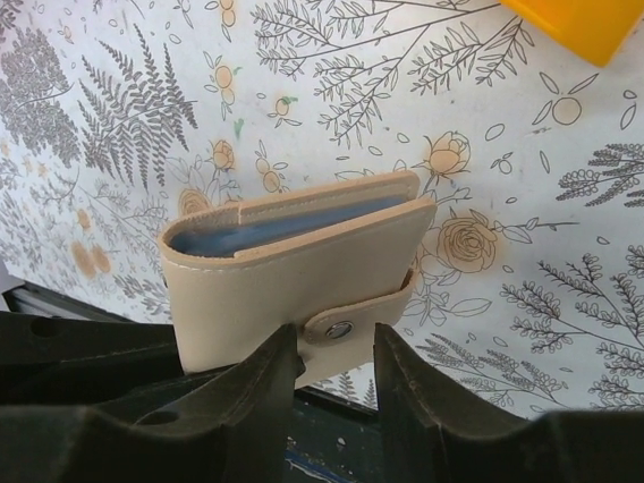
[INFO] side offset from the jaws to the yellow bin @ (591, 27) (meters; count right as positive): +0.064
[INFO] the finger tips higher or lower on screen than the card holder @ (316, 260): lower
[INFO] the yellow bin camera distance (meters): 0.109
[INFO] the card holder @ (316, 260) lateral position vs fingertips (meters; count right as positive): -0.004
